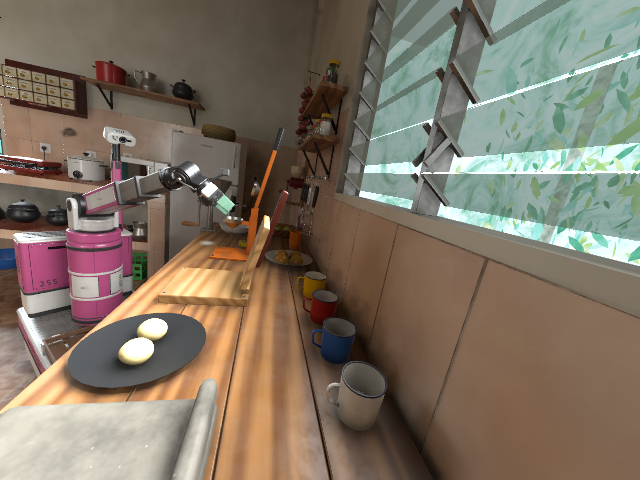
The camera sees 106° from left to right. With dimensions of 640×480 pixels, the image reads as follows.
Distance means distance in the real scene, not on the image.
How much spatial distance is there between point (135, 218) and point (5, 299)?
1143 mm

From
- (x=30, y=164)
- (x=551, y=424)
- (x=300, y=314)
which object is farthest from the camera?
(x=30, y=164)

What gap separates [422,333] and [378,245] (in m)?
0.266

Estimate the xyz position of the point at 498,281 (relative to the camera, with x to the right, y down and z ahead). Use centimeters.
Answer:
(23.9, 5.6, 32.6)

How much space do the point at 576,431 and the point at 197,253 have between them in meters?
1.231

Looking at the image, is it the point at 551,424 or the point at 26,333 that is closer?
the point at 551,424

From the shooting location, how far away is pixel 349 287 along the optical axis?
33.07 inches

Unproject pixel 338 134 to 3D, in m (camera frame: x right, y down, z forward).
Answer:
(0.091, -0.520, 1.198)

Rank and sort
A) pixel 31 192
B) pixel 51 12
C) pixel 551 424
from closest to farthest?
1. pixel 551 424
2. pixel 51 12
3. pixel 31 192

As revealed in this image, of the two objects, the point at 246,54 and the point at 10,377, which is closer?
the point at 10,377

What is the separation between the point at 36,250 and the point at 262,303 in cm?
141.0

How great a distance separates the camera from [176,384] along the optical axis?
463 mm

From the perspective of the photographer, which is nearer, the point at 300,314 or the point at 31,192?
the point at 300,314

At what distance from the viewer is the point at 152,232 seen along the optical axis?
2.232 meters

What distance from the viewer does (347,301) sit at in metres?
0.844

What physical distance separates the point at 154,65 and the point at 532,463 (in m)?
3.432

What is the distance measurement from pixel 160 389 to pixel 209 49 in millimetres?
3071

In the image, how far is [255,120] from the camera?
105.86 inches

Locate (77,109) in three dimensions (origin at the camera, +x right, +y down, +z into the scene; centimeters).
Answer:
(-223.7, -120.4, 224.4)

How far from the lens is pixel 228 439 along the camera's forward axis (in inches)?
15.13

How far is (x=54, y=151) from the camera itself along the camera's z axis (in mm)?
2402

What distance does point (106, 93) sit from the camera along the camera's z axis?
236.9cm

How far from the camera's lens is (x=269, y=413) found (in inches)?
17.21
